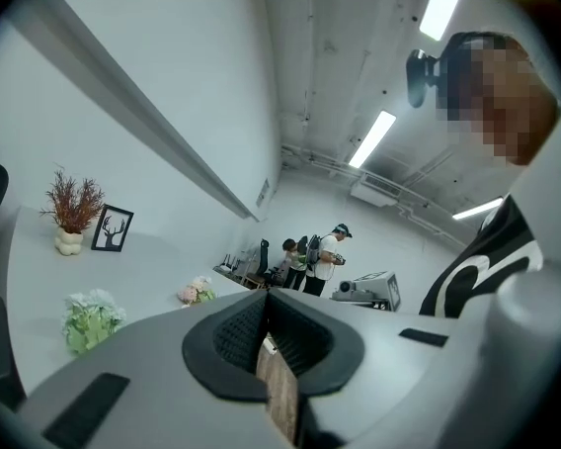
Q1. Range to the point at (368,237)? Report lengths in meters.
A1. It's roughly 3.30 m from the lens.

Q2. Range to the point at (266,158)? Report lengths in meters.
A2. It's roughly 2.37 m from the lens.

Q3. Range to the point at (306,173)? Report lengths in meters.
A3. It's roughly 3.61 m from the lens.

Q4. Range to the point at (386,260)? Report lengths in meters.
A4. It's roughly 3.20 m from the lens.

Q5. Range to the point at (380,176)? Report lengths in meters.
A5. It's roughly 2.57 m from the lens.

Q6. Range to the point at (136,186)? Report lengths in meters.
A6. It's roughly 0.69 m from the lens.

